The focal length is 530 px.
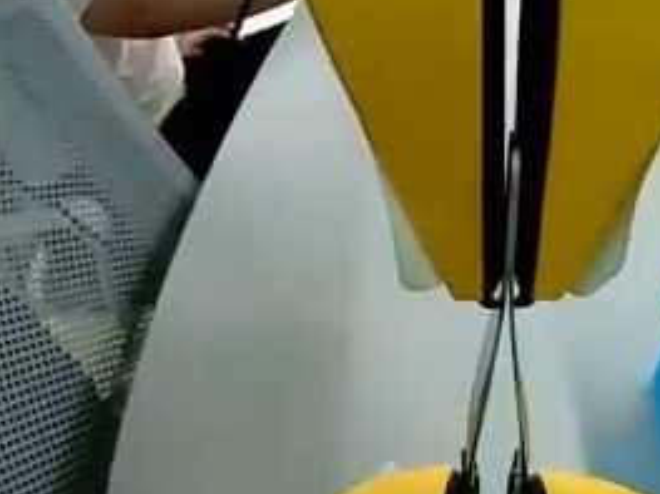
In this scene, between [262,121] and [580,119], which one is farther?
[262,121]

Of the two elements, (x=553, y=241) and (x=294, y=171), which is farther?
(x=294, y=171)

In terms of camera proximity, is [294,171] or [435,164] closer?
[435,164]

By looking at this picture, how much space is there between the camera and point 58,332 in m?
0.21

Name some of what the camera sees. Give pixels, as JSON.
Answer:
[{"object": "thin metal tweezers", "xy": [483, 399]}]

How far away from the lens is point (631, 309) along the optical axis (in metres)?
0.18

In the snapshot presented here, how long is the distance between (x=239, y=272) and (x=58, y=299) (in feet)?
0.29

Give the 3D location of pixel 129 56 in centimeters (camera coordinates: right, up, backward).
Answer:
(-29.2, 24.9, -66.6)

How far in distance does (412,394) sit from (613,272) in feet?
0.43

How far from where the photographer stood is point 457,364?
0.18m

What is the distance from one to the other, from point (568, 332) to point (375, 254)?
8.8cm

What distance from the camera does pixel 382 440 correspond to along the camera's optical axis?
16.7 centimetres

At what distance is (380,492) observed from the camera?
0.297ft

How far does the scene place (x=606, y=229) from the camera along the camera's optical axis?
0.05 metres

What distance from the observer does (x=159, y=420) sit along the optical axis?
0.19 m

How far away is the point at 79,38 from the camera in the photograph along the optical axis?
235mm

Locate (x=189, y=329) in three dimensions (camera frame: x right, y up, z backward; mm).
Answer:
(-61, -34, -218)

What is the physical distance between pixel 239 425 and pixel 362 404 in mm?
45
